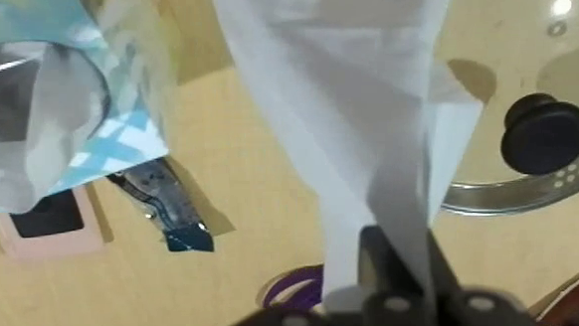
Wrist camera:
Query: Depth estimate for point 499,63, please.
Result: I'd say 51.5 centimeters.
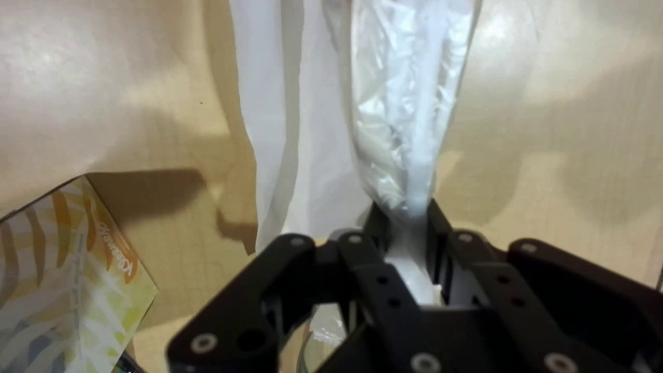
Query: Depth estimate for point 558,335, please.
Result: I'd say 7.6 centimeters.
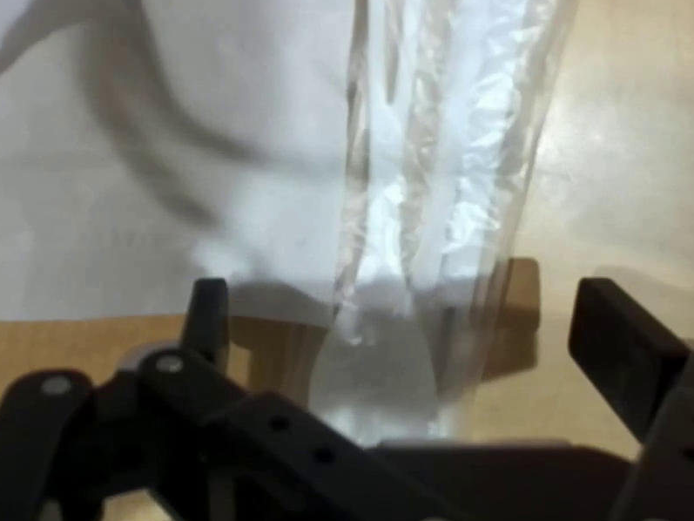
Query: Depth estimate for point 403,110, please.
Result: I'd say 16.1 centimeters.
